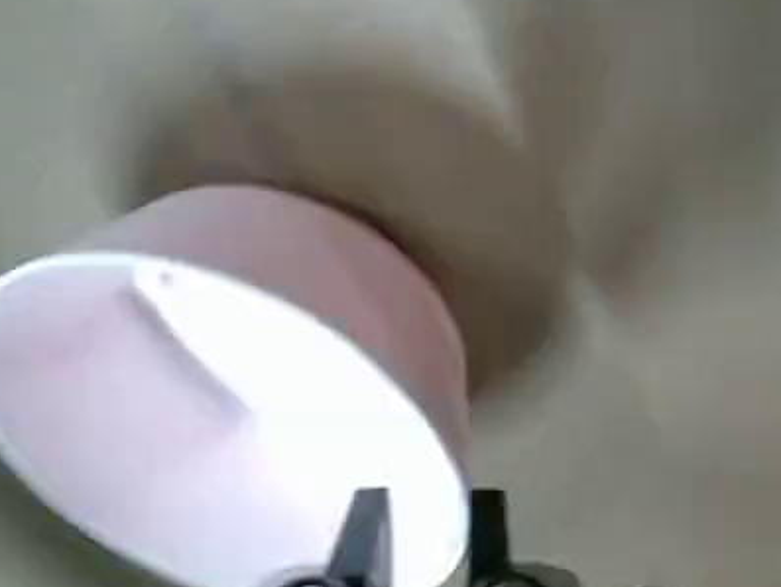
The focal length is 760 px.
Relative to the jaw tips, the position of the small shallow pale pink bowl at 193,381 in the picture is higher.
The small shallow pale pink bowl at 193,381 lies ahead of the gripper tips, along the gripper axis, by 6.6 cm.
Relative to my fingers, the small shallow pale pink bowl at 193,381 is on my left.
